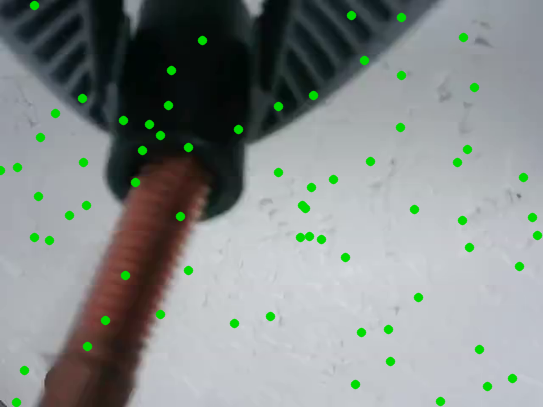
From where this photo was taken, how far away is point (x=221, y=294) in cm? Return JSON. {"estimate_cm": 22.0}
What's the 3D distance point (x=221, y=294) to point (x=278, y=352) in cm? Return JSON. {"estimate_cm": 4.4}
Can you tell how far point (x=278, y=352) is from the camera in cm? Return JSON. {"estimate_cm": 20.6}
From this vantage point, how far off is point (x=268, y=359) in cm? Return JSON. {"estimate_cm": 20.6}
